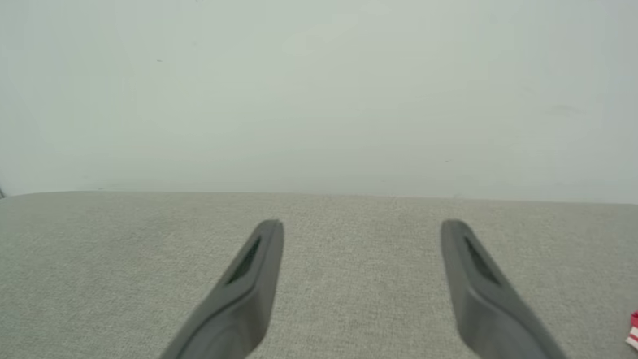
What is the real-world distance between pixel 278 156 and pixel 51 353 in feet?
1.54

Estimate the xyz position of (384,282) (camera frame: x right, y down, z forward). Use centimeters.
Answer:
(5.9, 9.4, 35.3)

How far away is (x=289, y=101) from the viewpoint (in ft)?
2.25

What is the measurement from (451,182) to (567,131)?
0.19 m

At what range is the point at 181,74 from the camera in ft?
2.37

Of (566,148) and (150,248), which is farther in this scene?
(566,148)

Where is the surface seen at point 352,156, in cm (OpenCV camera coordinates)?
(5.9, -4.0, 69.6)

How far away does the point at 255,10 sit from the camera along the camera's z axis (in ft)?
2.09

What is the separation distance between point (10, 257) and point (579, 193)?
800 millimetres

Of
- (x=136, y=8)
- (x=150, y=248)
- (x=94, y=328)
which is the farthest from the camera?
(x=136, y=8)

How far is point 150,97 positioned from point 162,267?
44.3 cm

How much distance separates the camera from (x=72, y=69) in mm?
783

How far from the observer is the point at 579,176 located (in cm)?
60.2

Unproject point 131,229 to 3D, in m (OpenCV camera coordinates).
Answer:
(-0.230, 0.062, 0.506)

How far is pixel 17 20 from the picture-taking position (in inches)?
30.21

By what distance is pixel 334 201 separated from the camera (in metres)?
0.52

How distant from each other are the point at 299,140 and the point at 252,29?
0.19m

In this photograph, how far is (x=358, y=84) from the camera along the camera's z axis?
64.1 centimetres

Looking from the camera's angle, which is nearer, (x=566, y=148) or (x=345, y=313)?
(x=345, y=313)

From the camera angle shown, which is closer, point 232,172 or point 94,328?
point 94,328

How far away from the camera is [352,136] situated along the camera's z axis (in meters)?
0.68

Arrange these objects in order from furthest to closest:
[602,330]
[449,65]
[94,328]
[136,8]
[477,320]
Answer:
[136,8] → [449,65] → [94,328] → [602,330] → [477,320]

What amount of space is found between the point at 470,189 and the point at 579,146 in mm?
178
